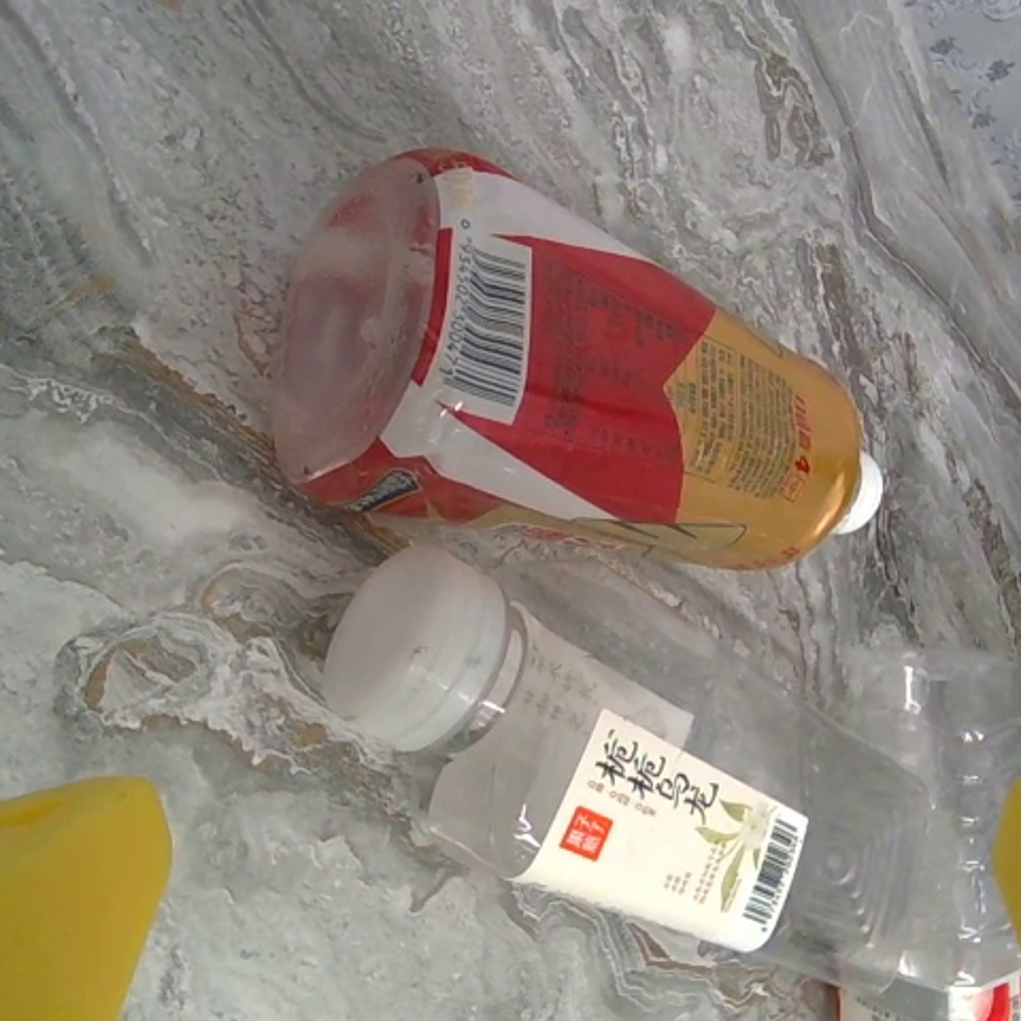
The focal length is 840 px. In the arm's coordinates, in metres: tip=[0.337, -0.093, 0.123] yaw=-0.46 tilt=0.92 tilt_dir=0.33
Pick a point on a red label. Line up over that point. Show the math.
Red label: at (588, 830)
Going straight down, the gripper lands at: (225, 739)
Error right in the image ≈ 0.059 m
Error up in the image ≈ -0.019 m
Image right, in the arm's axes = (cos(yaw), sin(yaw)) = (cos(-0.46), sin(-0.46)) = (0.896, -0.444)
Image up, in the arm's axes = (-sin(yaw), cos(yaw)) = (0.444, 0.896)
Move = error right × image right + error up × image up = 0.059 × (0.896, -0.444) + (-0.019) × (0.444, 0.896) = (0.044, -0.043) m
Target = tip + move = (0.337, -0.093) + (0.044, -0.043) = (0.381, -0.136) m
Length of the move = √(0.044² + (-0.043)²) = 0.062 m
Lined up to begin with (within 0.02 m)? 0.062 ≥ 0.02, so no
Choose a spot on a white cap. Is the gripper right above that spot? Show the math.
White cap: at (422, 637)
Going straight down, the gripper lands at: (225, 739)
Error right in the image ≈ 0.021 m
Error up in the image ≈ 0.020 m
Image right, in the arm's axes = (cos(yaw), sin(yaw)) = (cos(-0.46), sin(-0.46)) = (0.896, -0.444)
Image up, in the arm's axes = (-sin(yaw), cos(yaw)) = (0.444, 0.896)
Move = error right × image right + error up × image up = 0.021 × (0.896, -0.444) + 0.020 × (0.444, 0.896) = (0.028, 0.009) m
Target = tip + move = (0.337, -0.093) + (0.028, 0.009) = (0.365, -0.084) m
Length of the move = √(0.028² + 0.009²) = 0.029 m
Lined up (within 0.02 m)? 0.029 ≥ 0.02, so no
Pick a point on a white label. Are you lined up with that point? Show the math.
White label: at (658, 839)
Going straight down, the gripper lands at: (225, 739)
Error right in the image ≈ 0.079 m
Error up in the image ≈ -0.024 m
Image right, in the arm's axes = (cos(yaw), sin(yaw)) = (cos(-0.46), sin(-0.46)) = (0.896, -0.444)
Image up, in the arm's axes = (-sin(yaw), cos(yaw)) = (0.444, 0.896)
Move = error right × image right + error up × image up = 0.079 × (0.896, -0.444) + (-0.024) × (0.444, 0.896) = (0.060, -0.057) m
Target = tip + move = (0.337, -0.093) + (0.060, -0.057) = (0.397, -0.150) m
Length of the move = √(0.060² + (-0.057)²) = 0.083 m
Lined up (within 0.02 m)? 0.083 ≥ 0.02, so no
